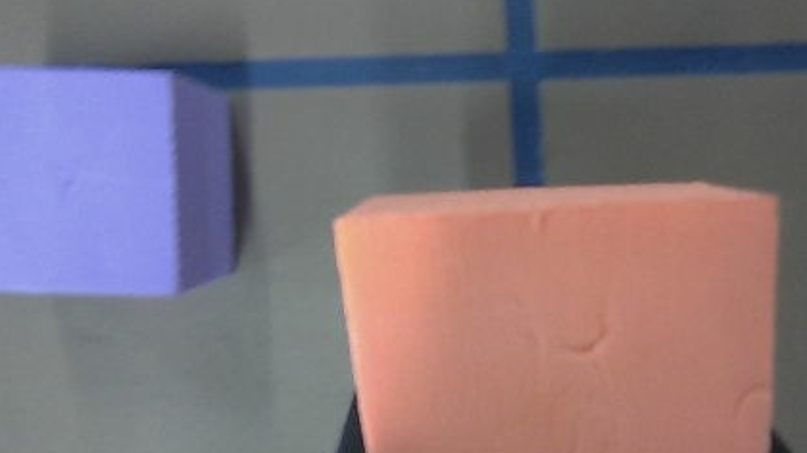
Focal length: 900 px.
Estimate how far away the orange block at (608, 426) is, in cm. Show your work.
Real size ≈ 5.6 cm
Edges: (366, 438), (771, 418)
Size in pixels = √((771 - 366)² + (438 - 418)²) = 405 px
Depth = focal length × real size / size in pixels = 900 × 5.6 / 405 = 12.4 cm
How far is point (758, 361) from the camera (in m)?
0.124
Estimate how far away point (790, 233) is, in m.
0.301
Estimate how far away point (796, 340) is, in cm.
30.1
